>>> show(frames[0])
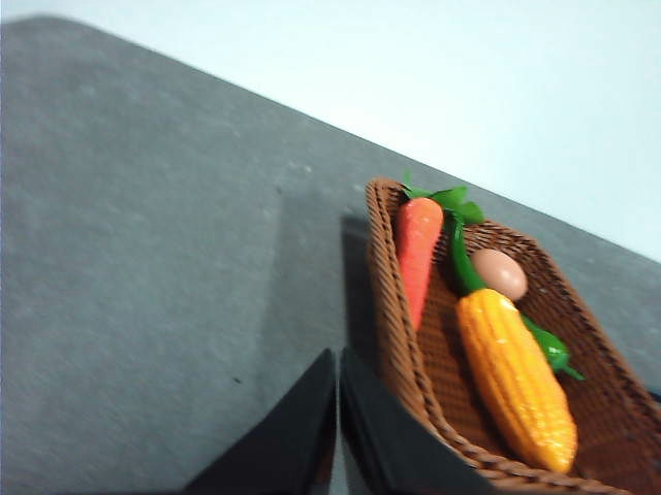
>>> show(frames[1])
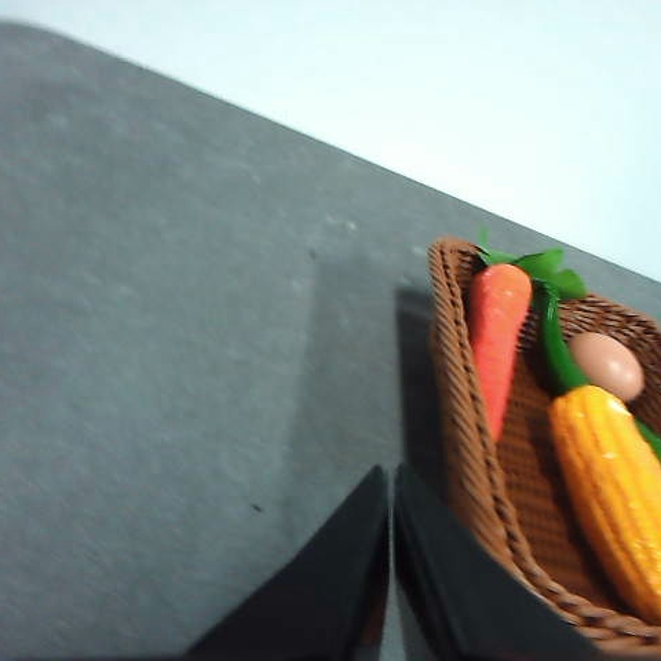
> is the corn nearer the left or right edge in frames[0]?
Right.
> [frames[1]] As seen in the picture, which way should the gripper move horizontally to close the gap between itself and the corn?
Right.
